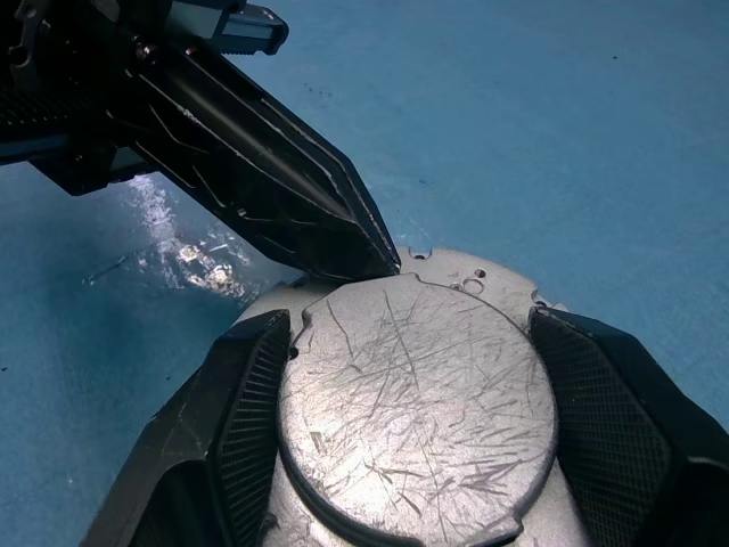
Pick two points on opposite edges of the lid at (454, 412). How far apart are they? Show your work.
Actual size ≈ 5.1 cm
Edges: (280, 403), (556, 418)
Apparent size = √((556 - 280)² + (418 - 403)²) = 276 px
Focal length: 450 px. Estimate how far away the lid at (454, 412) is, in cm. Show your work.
Depth = focal length · actual size / apparent size = 450 · 5.1 / 276 = 8.3 cm
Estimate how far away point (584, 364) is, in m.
0.079
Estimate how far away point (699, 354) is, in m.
0.140
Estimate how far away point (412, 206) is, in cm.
17.8
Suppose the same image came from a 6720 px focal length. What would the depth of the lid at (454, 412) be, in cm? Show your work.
Depth = focal length · actual size / apparent size = 6720 · 5.1 / 276 = 124.2 cm
